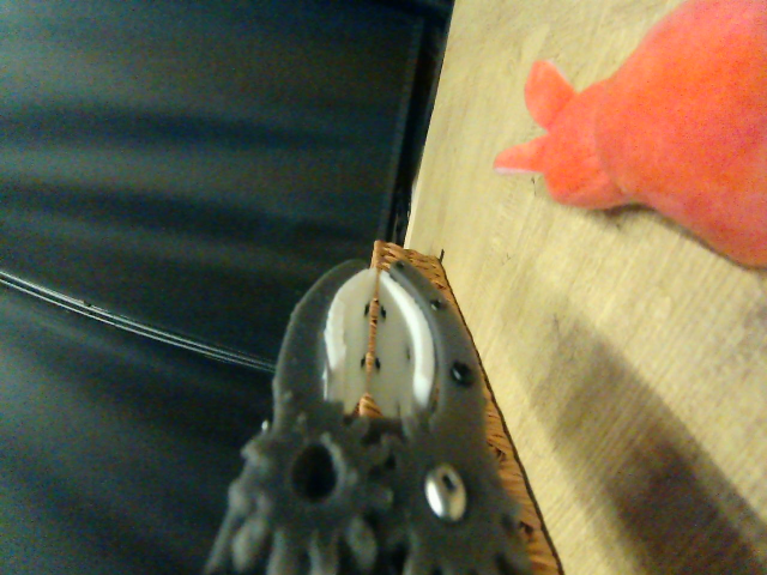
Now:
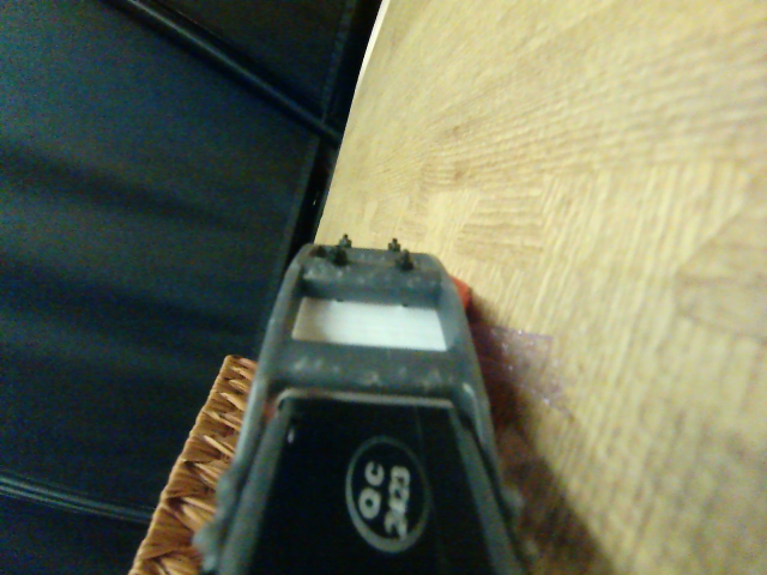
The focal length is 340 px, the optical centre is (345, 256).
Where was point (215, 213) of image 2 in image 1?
[328, 120]
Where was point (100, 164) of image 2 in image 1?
[231, 84]
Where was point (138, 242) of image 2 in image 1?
[271, 153]
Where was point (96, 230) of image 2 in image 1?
[238, 146]
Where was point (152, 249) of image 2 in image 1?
[283, 159]
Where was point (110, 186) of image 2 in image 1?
[242, 104]
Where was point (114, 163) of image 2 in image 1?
[241, 81]
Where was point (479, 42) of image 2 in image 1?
out of view
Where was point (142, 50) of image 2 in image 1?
out of view
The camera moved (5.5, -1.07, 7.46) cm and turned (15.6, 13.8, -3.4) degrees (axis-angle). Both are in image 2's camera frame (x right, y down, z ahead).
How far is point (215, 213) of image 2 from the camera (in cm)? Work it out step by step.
Same point in image 1: (328, 120)
Lens distortion: small
With the camera's turn undone = (328, 120) rotated by (-15.6, -13.8, 3.4) degrees = (252, 213)
Shift in x = 252 − 215 = 37 px
Pixels from centre = 252 − 345 = -93 px
Depth = (focal length × move right − pixels from centre × move ahead) / shift = (340 × 5.5 − (-93) × 7.46) / 37 = (1870 − (-693.78)) / 37 = 2563.78 / 37 = 69.3 cm
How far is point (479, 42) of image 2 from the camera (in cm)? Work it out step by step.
Same point in image 1: out of view, so can't triangulate
Estimated depth ≈ 14.7 cm
